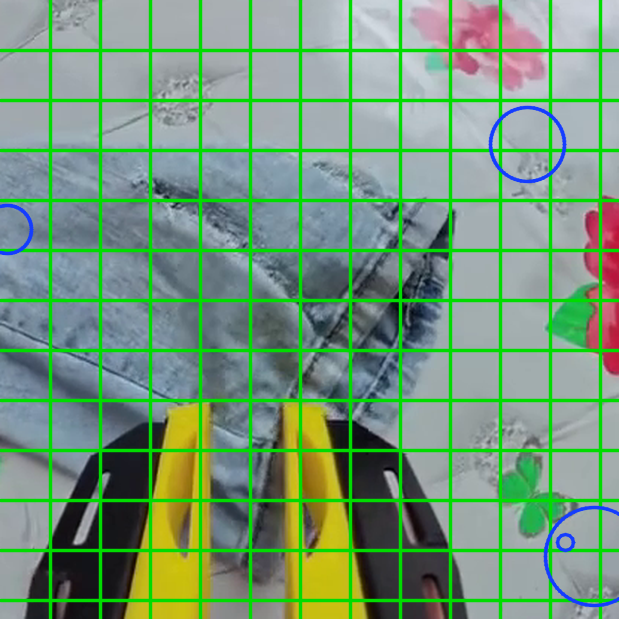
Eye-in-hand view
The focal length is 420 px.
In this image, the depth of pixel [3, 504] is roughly 177 mm.
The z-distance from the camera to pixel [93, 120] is 225 mm.
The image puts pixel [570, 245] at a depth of 224 mm.
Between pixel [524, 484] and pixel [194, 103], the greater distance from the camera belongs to pixel [194, 103].
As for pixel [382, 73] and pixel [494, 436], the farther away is pixel [382, 73].
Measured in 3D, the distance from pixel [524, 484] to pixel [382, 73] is 238 mm.
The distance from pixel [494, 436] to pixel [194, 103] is 240 mm.
